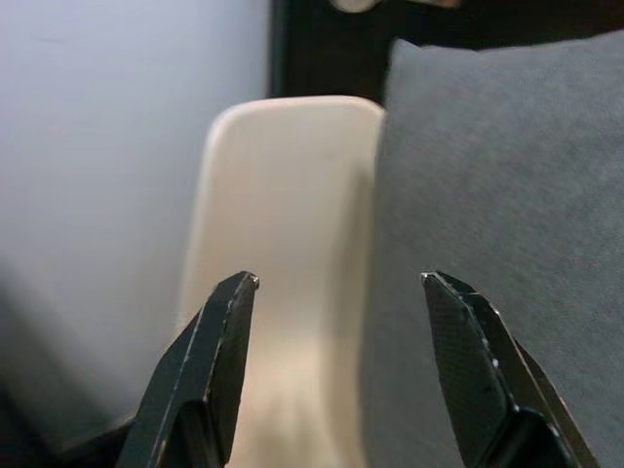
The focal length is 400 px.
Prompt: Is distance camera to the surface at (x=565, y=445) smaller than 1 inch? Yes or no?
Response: No

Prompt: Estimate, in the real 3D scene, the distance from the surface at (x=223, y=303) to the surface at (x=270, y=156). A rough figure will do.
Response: ~12 inches

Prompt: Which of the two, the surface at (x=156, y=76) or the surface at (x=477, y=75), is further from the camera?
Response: The surface at (x=156, y=76)

